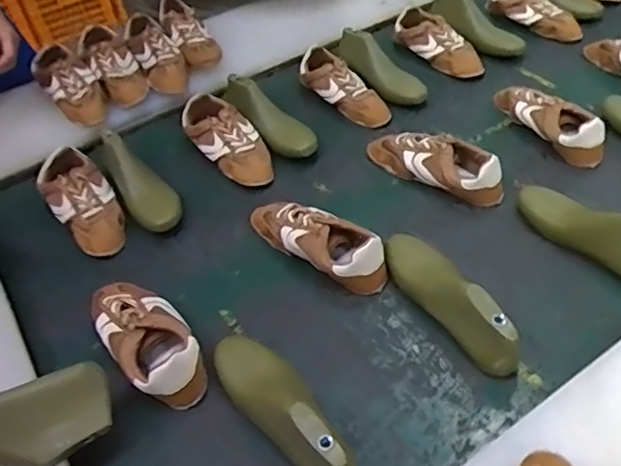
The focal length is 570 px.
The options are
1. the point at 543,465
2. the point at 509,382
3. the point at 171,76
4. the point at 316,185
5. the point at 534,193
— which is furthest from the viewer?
the point at 171,76

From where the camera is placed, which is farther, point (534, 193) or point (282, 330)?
point (534, 193)

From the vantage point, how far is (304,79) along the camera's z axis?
3.731ft

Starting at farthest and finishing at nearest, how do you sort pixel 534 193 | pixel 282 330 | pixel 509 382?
pixel 534 193
pixel 282 330
pixel 509 382

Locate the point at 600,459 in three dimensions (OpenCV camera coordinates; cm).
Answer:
(30.3, 23.6, 59.3)

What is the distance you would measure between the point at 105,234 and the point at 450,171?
564 mm

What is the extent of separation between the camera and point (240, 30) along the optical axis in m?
1.244

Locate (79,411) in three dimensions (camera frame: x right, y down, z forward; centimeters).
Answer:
(-25.7, 19.9, 63.1)

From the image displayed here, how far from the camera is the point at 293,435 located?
63.0 centimetres

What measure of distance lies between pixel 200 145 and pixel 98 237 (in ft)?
0.816

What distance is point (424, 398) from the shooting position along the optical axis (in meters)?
0.708

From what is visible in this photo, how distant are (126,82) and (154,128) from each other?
118 millimetres

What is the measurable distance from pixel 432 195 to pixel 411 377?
341 millimetres

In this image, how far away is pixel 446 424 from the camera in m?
0.682

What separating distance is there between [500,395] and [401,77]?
26.27 inches

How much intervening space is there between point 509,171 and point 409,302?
0.321 m

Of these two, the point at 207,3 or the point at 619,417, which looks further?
the point at 207,3

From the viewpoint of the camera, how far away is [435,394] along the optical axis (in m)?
0.709

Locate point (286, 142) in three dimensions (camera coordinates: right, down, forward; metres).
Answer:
(-0.041, -0.157, 0.984)

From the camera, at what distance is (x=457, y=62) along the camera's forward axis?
3.808 ft

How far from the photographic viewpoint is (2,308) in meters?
0.757

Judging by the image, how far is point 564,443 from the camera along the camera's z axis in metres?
0.609

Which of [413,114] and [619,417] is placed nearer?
[619,417]
